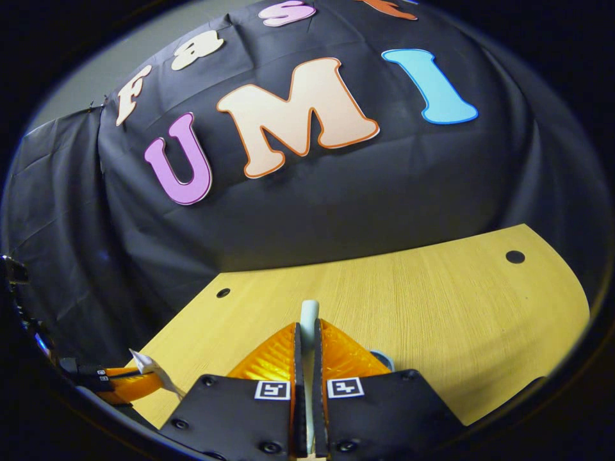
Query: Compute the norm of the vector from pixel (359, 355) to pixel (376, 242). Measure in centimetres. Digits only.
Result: 46.9
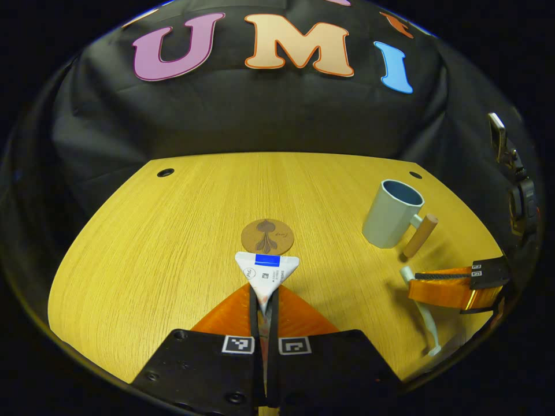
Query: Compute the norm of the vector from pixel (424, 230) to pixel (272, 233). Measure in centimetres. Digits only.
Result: 22.2
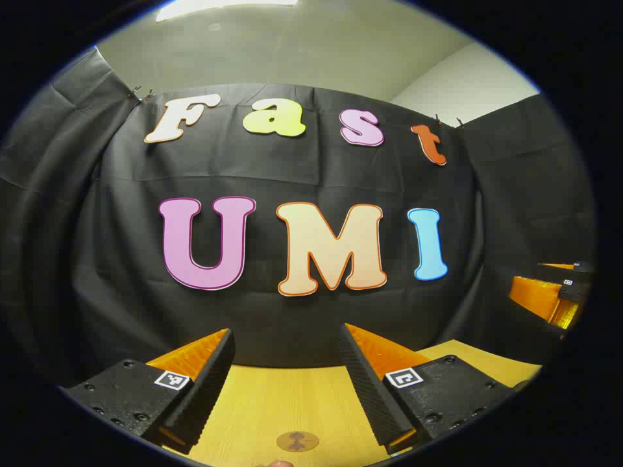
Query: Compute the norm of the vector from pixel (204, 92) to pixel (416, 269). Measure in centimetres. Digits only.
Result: 115.7
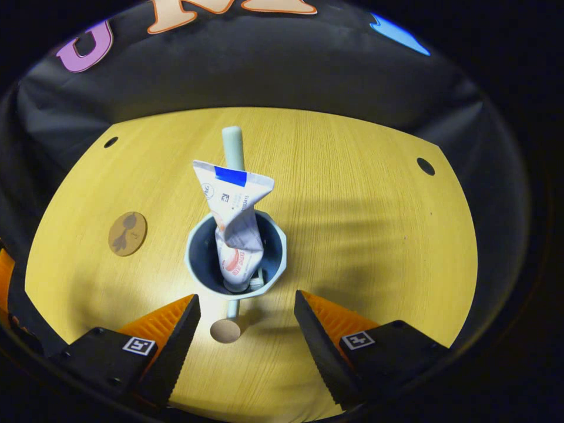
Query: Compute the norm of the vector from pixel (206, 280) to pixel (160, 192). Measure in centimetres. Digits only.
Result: 21.9
